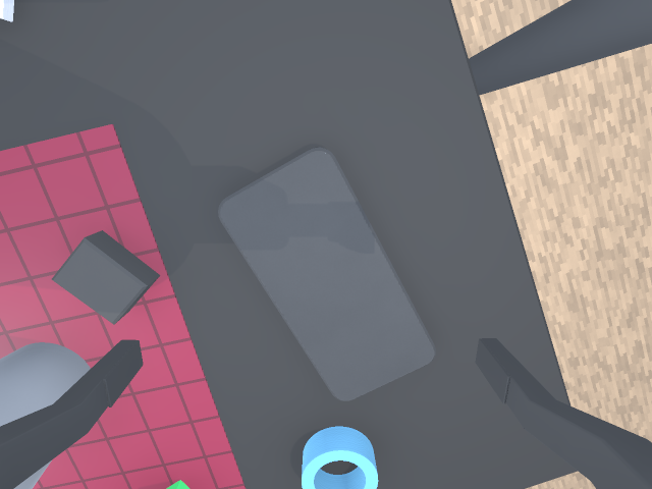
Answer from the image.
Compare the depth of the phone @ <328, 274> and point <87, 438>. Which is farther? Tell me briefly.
Point <87, 438> is farther.
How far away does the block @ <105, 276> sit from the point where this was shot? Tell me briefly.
About 0.184 m.
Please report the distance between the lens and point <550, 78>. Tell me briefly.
The depth is 0.870 m.
